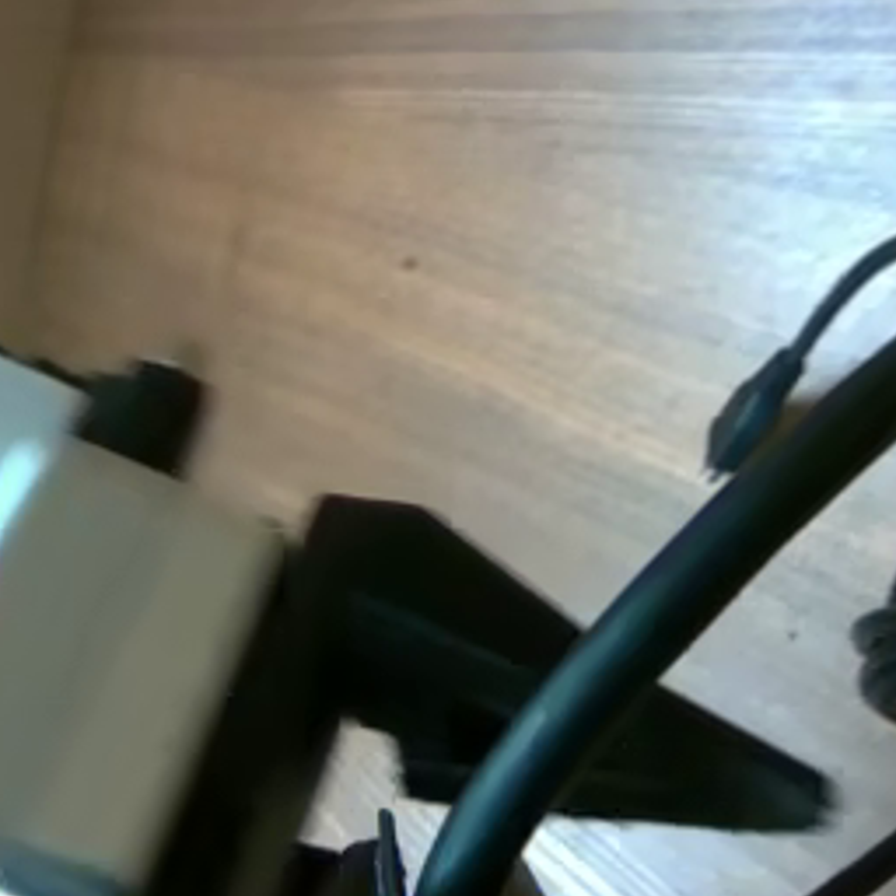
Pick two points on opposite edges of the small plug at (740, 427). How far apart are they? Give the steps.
Real span ≈ 4.5 cm
Endpoints: (708, 471), (796, 353)
Span in the image = √((796 - 708)² + (471 - 353)²) = 147 px
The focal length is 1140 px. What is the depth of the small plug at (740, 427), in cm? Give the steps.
Distance = focal length · real span / span in the image = 1140 · 4.5 / 147 = 34.9 cm
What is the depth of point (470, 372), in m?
0.446
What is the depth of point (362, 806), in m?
0.489
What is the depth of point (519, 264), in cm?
42.8
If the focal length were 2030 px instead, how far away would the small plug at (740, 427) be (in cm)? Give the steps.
Distance = focal length · real span / span in the image = 2030 · 4.5 / 147 = 62.1 cm
